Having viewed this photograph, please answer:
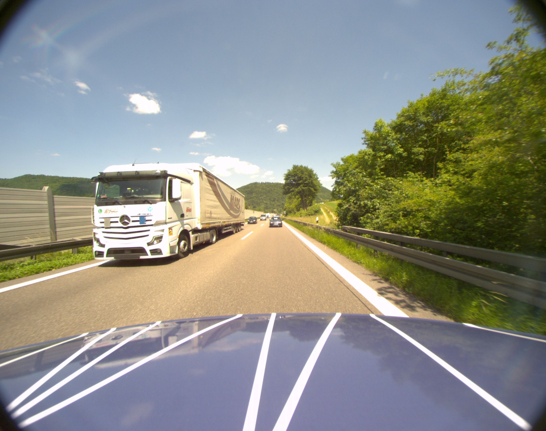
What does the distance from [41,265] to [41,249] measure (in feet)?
1.81

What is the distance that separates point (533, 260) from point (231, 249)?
9673 millimetres

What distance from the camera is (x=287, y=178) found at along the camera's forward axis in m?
55.8

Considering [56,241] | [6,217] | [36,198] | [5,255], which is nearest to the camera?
[5,255]

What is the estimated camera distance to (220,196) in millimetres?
12400

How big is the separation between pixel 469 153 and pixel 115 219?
17.9 meters

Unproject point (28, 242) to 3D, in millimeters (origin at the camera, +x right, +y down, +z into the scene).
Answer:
(-9529, 970, 7428)

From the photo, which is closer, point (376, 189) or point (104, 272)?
point (104, 272)

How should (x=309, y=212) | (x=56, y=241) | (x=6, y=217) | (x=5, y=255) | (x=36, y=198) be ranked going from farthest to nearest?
(x=309, y=212) → (x=56, y=241) → (x=36, y=198) → (x=6, y=217) → (x=5, y=255)

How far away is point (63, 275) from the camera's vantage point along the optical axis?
5931 millimetres

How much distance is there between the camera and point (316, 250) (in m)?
8.82

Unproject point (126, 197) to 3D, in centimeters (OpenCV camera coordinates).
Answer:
(-583, -81, 756)

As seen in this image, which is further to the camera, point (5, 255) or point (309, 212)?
point (309, 212)

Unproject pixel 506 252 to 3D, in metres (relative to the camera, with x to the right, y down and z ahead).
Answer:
(4.38, 0.66, 3.61)

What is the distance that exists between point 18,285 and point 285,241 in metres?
10.3

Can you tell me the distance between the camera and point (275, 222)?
26220mm

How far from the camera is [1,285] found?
4.97 metres

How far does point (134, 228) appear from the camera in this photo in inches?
239

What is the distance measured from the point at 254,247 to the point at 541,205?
904cm

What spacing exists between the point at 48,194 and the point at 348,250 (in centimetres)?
1271

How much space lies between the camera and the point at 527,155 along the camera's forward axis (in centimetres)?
259

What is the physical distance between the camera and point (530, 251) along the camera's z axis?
10.7 feet

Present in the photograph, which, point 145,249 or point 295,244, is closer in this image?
point 145,249
